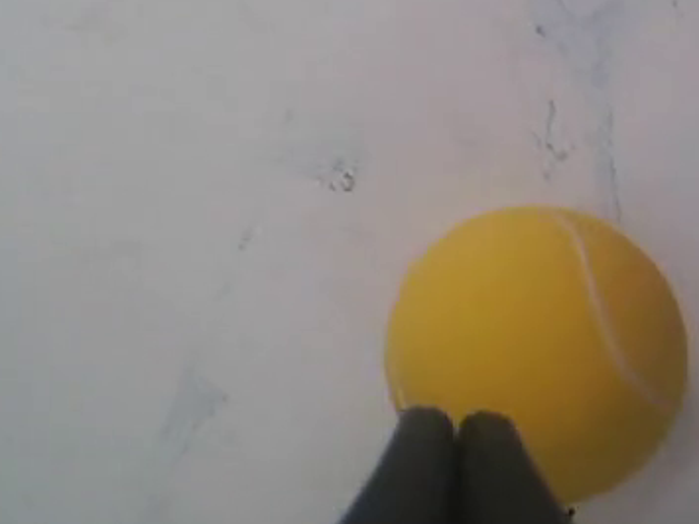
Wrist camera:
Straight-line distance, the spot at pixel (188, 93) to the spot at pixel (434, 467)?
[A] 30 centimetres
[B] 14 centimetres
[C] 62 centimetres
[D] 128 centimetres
[B] 14 centimetres
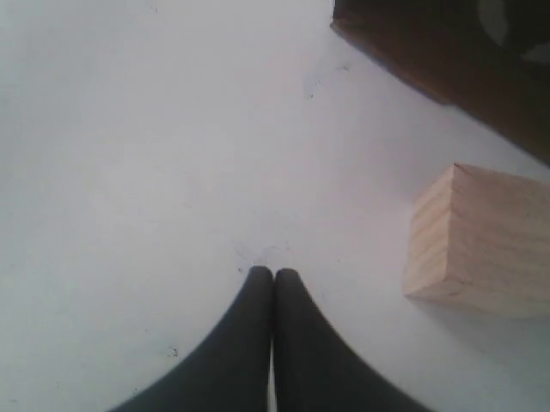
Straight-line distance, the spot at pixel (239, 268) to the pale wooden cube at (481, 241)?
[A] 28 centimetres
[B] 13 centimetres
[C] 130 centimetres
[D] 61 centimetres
[B] 13 centimetres
